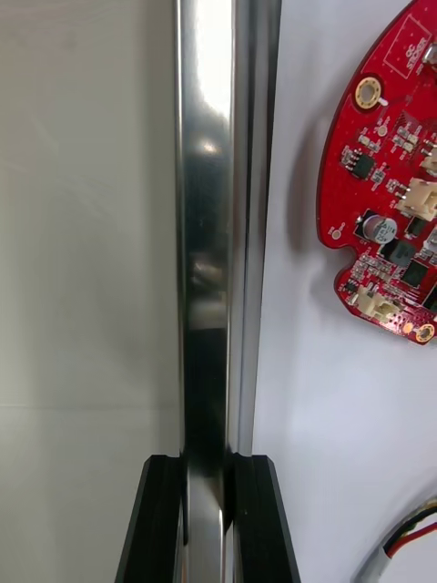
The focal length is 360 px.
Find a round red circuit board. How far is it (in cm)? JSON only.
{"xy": [391, 209], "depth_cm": 9.8}
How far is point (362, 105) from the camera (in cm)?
8.7
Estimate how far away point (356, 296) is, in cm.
10.6
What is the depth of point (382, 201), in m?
0.097
